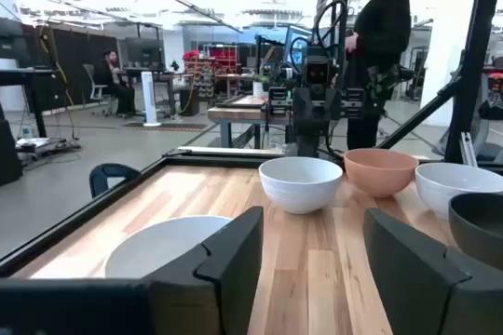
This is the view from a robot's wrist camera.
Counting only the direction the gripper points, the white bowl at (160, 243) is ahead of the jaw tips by 18.8 cm.
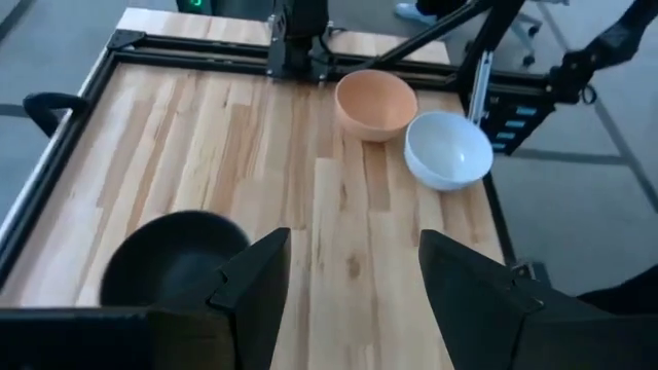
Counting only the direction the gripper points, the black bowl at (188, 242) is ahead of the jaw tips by 24.7 cm.
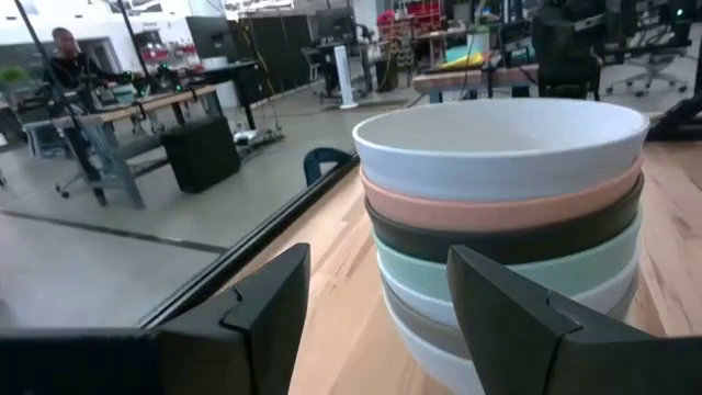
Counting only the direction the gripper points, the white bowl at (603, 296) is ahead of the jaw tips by 4.8 cm.
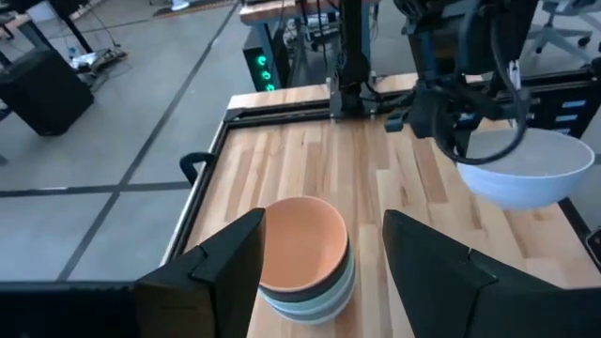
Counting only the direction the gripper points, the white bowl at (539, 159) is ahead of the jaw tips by 29.7 cm.
